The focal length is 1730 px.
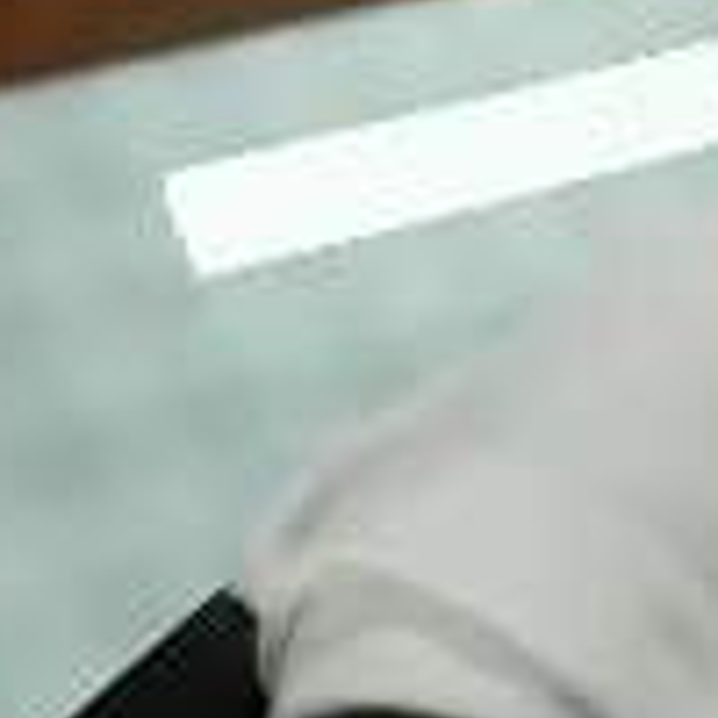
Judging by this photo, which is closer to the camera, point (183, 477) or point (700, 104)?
point (183, 477)

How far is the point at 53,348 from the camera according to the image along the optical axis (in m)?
0.785

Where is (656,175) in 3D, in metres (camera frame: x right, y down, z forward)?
(0.154, -0.095, 0.899)

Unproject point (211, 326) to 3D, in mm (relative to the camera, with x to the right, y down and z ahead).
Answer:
(-69, -15, 805)

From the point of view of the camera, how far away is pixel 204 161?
0.861 meters

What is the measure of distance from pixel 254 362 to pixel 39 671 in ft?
0.596

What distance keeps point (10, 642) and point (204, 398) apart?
147 mm

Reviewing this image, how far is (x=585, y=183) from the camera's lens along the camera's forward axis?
88.9 cm

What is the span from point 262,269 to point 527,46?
0.718 feet

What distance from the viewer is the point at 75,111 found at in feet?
2.847

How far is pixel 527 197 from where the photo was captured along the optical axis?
0.878m

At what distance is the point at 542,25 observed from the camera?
3.127ft

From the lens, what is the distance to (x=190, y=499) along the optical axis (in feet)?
2.454

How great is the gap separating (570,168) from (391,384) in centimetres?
17.2

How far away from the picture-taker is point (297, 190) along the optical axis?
33.75 inches

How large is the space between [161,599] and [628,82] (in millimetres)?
402

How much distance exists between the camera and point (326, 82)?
2.967ft

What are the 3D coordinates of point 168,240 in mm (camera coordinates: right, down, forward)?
(-92, -57, 829)

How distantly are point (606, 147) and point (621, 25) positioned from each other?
0.312 feet
